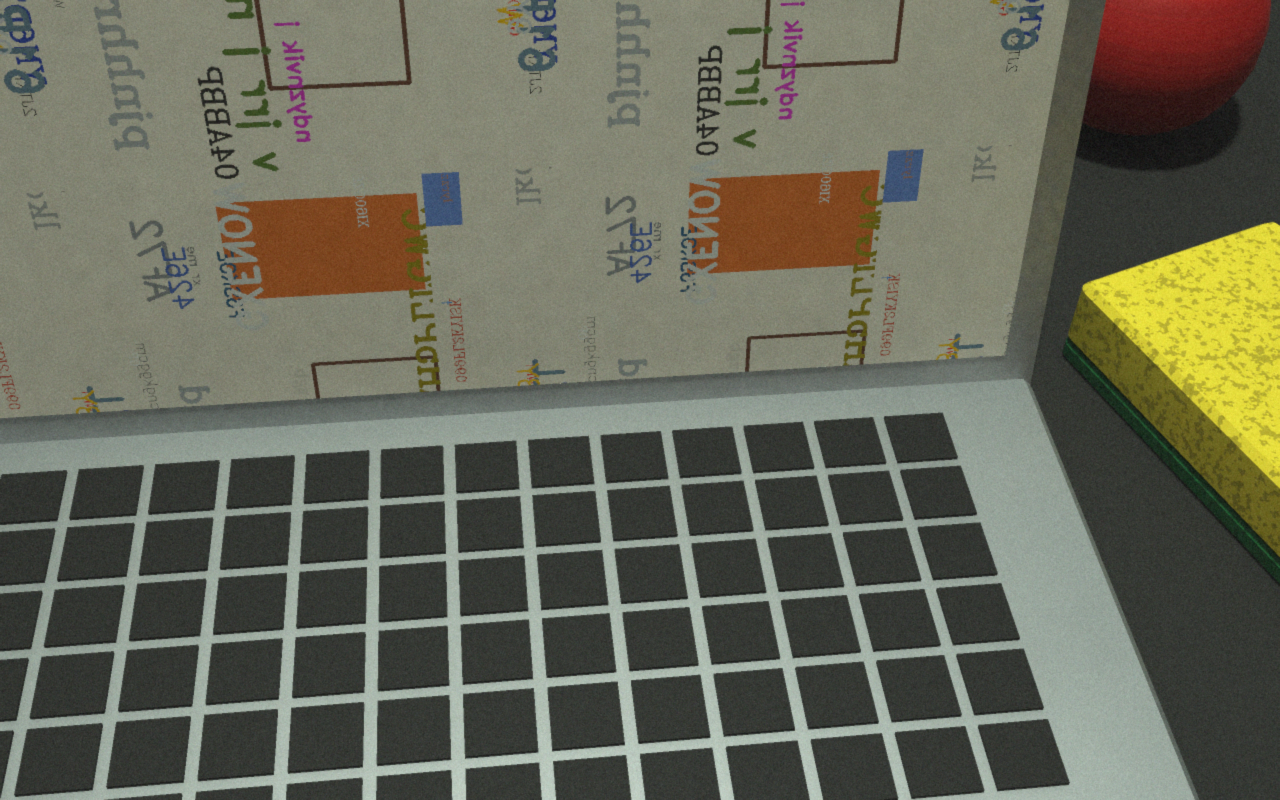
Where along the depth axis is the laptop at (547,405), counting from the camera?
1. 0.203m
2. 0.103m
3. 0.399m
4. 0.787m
3. 0.399m
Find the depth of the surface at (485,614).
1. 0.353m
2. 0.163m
1. 0.353m
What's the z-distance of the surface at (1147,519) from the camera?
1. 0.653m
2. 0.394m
2. 0.394m
